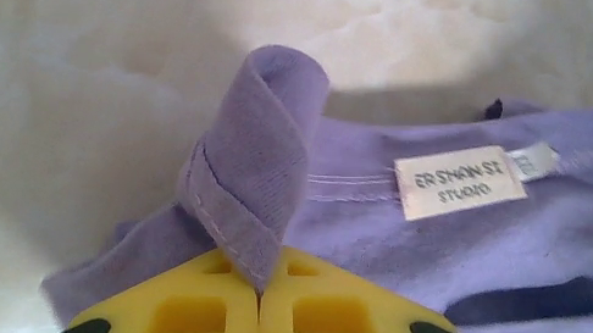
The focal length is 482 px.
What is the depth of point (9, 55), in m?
0.110
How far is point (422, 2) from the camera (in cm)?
16.6
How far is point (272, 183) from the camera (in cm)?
8.4
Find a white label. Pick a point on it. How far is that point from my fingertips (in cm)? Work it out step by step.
Where the fingertips would meet: pixel (259, 270), depth ~ 9.4 cm
White label: pixel (459, 184), depth ~ 13.5 cm
Forward = object depth - fingertip depth = 13.5 - 9.4 = 4.1 cm
Right of the fingertips ~ 5.7 cm
Down from the fingertips ~ -0.9 cm
Total distance = sqrt(forward**2 + right**2 + down**2) = sqrt(4.1**2 + 5.7**2 + (-0.9)**2) = 7.1 cm
